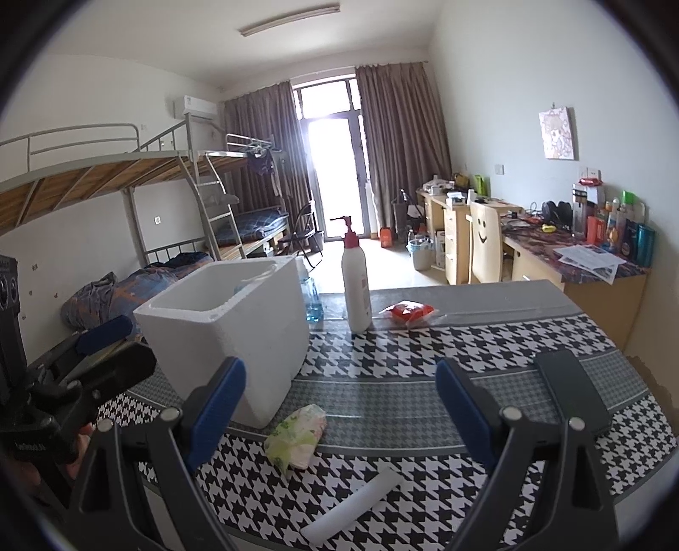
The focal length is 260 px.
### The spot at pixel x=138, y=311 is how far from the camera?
I'd say 26.0 cm.

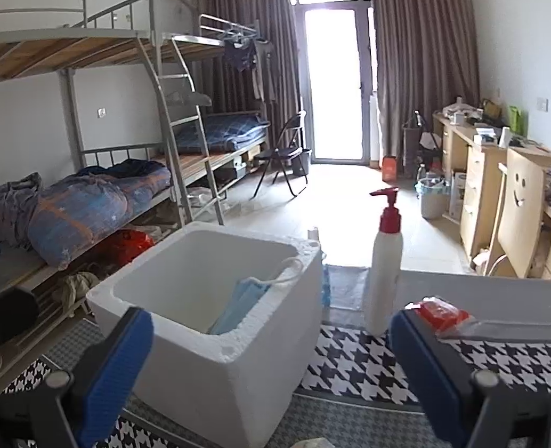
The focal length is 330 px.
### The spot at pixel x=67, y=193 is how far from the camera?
I'd say 129.2 cm.

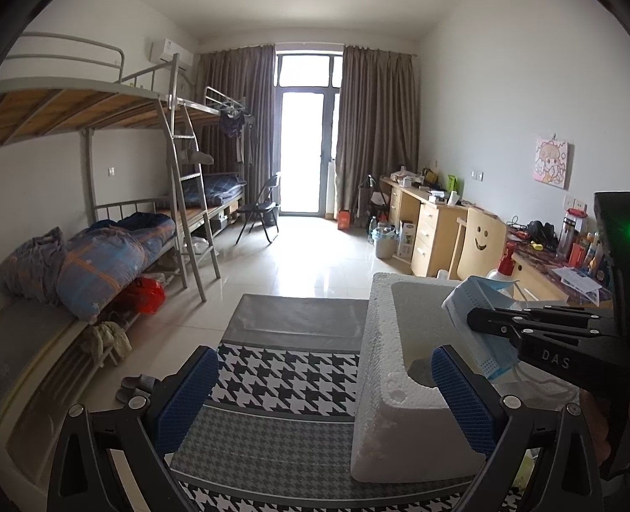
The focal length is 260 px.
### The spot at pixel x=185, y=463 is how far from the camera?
I'd say 19.1 cm.

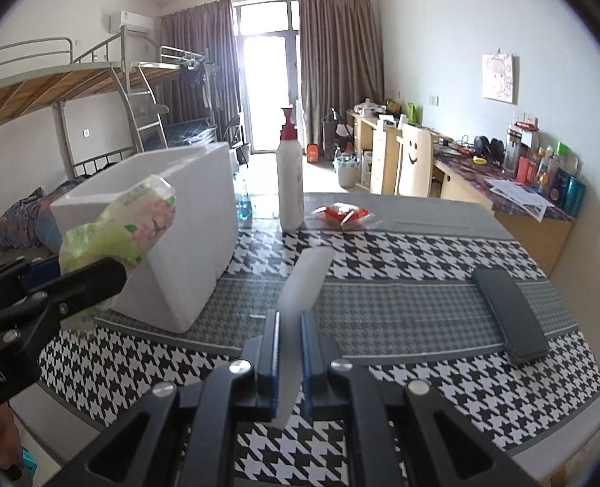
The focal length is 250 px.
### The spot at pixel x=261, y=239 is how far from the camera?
I'd say 40.3 cm.

